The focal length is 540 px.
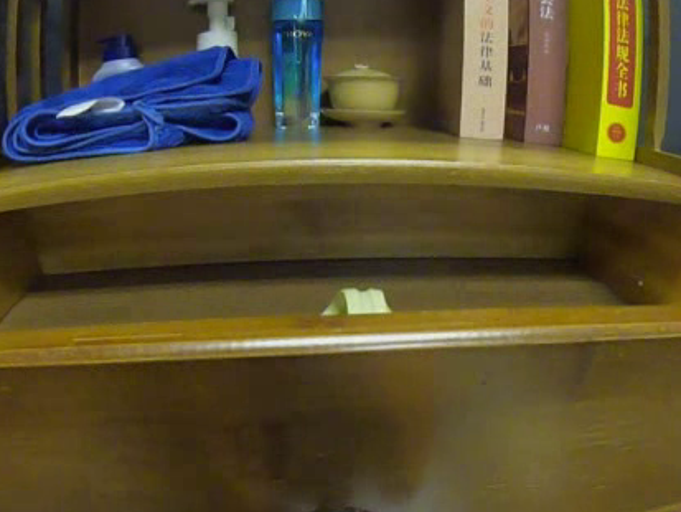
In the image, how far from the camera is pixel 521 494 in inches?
5.52

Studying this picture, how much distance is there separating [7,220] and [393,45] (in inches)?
18.10

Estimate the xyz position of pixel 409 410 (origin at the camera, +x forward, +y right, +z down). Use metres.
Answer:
(0.127, 0.017, 0.043)

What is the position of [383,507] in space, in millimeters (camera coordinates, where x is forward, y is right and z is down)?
(136, 12, 80)

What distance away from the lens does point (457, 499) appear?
138mm

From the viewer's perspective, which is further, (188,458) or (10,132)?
(10,132)

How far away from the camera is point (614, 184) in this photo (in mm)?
289

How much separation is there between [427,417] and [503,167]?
0.20 m

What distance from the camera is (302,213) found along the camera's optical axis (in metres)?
0.45

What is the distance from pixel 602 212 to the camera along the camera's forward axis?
438 mm

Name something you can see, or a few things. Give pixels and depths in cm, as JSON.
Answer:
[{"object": "small lidded cup", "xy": [361, 93], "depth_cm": 53.3}, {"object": "countertop", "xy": [409, 162], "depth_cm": 27.9}, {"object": "wooden drawer", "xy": [314, 443], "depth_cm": 12.7}, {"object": "folded blue towel", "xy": [134, 109], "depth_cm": 34.9}, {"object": "pump bottle", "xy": [218, 22], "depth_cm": 53.8}, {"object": "blue bottle", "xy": [294, 58], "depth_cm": 54.4}]

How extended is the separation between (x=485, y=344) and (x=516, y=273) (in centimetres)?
34.3

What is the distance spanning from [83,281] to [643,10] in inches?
21.96

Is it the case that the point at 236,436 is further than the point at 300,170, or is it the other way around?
the point at 300,170

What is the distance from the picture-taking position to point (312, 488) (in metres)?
0.13

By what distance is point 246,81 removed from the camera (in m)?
0.41

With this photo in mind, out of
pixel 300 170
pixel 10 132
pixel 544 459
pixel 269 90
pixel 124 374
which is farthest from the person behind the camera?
pixel 269 90

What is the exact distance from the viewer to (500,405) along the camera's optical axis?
0.13 meters
